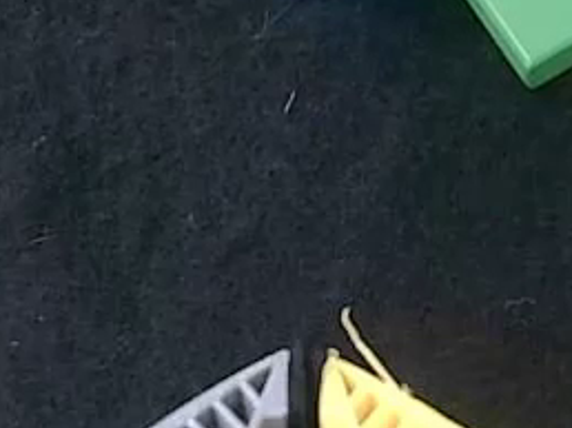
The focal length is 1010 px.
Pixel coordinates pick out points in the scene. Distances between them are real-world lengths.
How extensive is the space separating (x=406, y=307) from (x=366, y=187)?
0.073 ft

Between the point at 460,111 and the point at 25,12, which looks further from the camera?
the point at 25,12

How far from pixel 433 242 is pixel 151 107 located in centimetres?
5.9

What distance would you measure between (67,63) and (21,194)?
27mm

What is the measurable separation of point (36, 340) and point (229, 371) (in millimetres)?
36

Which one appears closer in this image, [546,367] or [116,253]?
[546,367]

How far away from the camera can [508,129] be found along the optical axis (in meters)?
0.169

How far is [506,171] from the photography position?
0.547 ft

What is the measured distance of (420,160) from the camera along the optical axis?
0.561ft

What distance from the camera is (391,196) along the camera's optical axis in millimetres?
170

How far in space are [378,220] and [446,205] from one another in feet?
0.039

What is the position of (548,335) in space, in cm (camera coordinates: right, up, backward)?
(4.1, -1.9, -15.6)

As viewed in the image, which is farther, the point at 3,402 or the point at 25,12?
the point at 25,12

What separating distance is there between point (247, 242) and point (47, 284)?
3.7 cm

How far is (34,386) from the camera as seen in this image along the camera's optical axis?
17.6 cm

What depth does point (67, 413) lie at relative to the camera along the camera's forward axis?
173mm

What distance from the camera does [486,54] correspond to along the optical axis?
0.572 ft

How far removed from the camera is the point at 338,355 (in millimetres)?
164

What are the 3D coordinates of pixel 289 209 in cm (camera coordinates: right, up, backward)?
(0.1, 0.1, -17.5)

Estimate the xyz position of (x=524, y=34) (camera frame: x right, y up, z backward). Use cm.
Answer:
(4.0, 3.0, -16.7)

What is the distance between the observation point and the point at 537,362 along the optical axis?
0.510 feet
